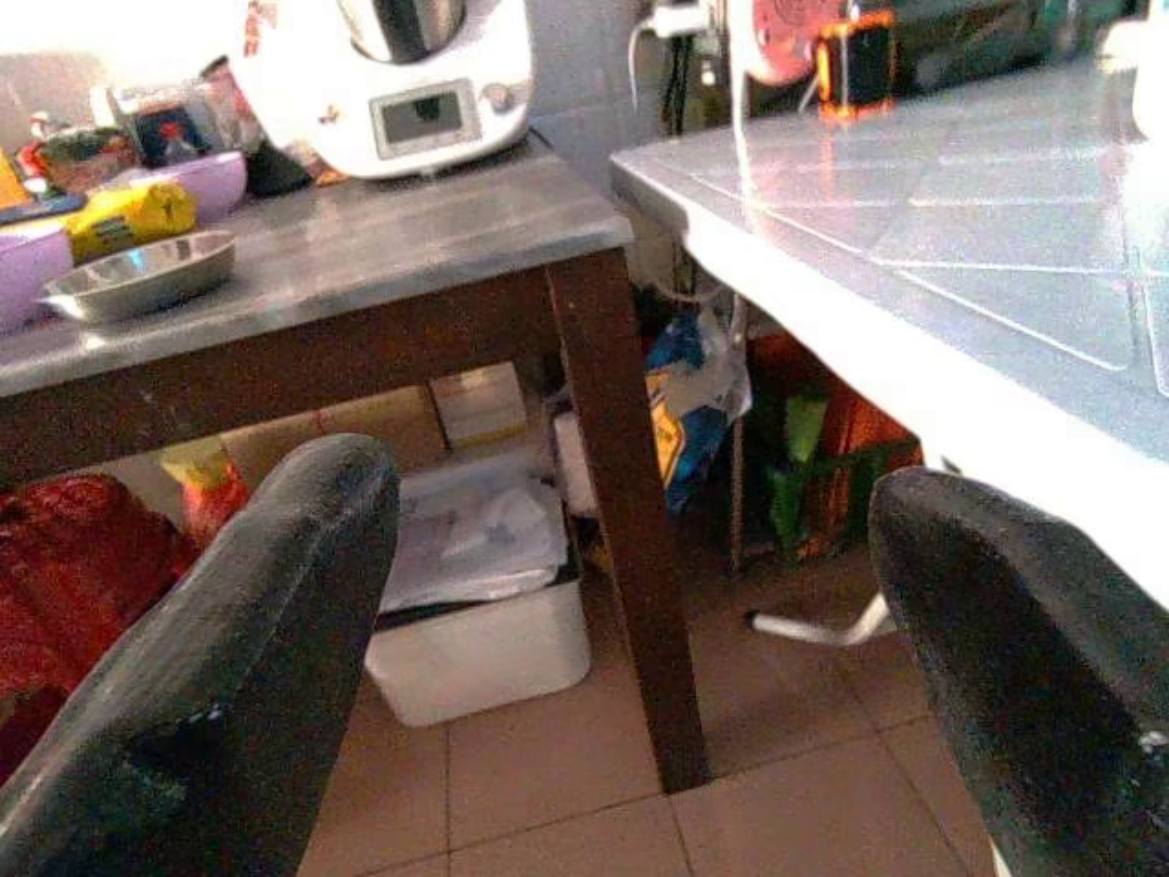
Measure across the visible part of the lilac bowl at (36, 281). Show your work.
Actual size ~ 6.9 cm
Edge pixels: (36, 231), (36, 316)
Size in pixels = 316 - 231 = 85 px
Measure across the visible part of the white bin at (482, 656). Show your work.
Actual size ~ 28.6 cm
Edge pixels: (378, 685), (584, 629)
Size in pixels = sqrt((584 - 378)**2 + (685 - 629)**2) = 213 px
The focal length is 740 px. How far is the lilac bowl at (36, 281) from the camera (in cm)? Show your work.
Distance = focal length * actual size / size in pixels = 740 * 6.9 / 85 = 60.1 cm
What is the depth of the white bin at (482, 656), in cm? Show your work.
Distance = focal length * actual size / size in pixels = 740 * 28.6 / 213 = 99.4 cm
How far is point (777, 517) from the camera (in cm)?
104.6
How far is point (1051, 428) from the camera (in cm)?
21.5
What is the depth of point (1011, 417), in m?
0.226
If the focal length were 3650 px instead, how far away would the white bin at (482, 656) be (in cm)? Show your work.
Distance = focal length * actual size / size in pixels = 3650 * 28.6 / 213 = 490.1 cm
